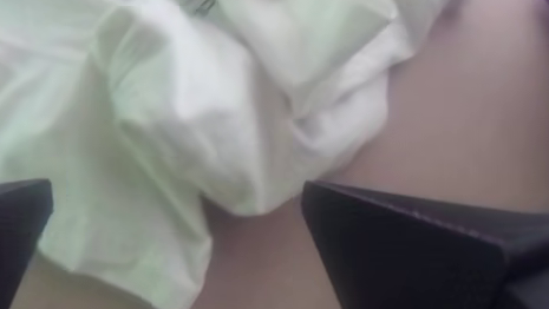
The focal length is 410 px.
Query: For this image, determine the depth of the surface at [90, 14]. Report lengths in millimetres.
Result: Approximately 236 mm
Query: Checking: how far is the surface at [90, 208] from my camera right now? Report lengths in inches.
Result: Approximately 7.5 in
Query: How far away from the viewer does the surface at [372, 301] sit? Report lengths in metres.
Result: Approximately 0.083 m
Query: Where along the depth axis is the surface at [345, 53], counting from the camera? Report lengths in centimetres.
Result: Approximately 18.1 cm
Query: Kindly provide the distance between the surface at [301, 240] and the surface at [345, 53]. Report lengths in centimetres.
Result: Approximately 10.7 cm
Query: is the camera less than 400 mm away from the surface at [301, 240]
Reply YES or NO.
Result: YES
